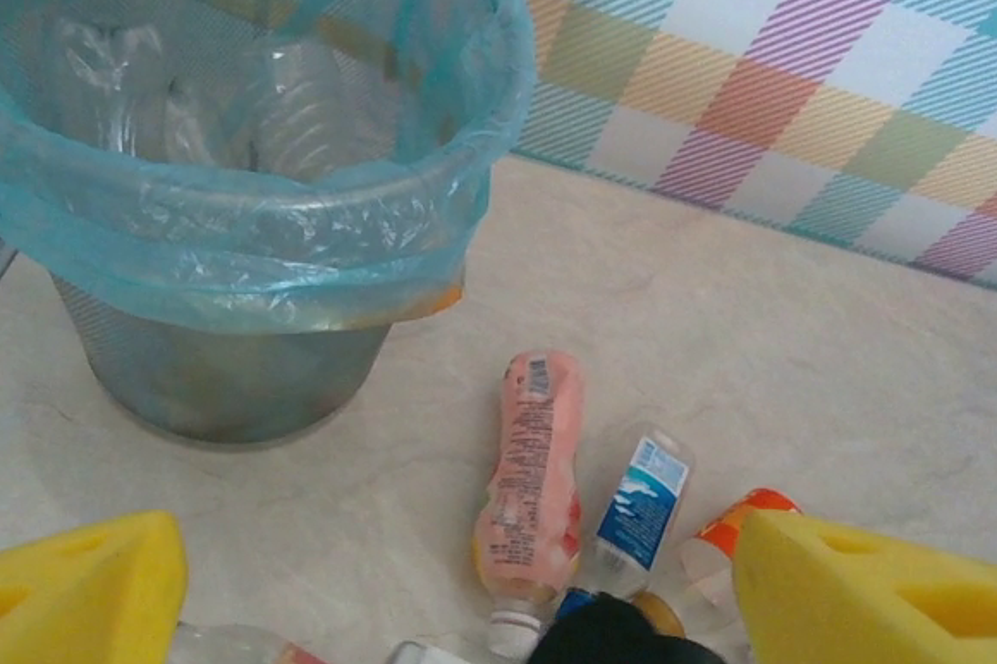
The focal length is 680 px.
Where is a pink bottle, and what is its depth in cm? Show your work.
Location: (537, 468)
Endpoints: (486, 503), (579, 505)
Span in the image = sqrt((579 - 486)^2 + (505 - 503)^2) = 93 px
Real span ≈ 6.1 cm
Distance from the camera = focal length * real span / span in the image = 680 * 6.1 / 93 = 44.6 cm
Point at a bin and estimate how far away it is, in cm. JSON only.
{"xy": [258, 231], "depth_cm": 24.1}
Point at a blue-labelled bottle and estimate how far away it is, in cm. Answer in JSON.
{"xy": [642, 504], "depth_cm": 46.1}
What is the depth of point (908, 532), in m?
0.575
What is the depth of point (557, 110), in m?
0.707
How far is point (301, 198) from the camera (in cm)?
24.1
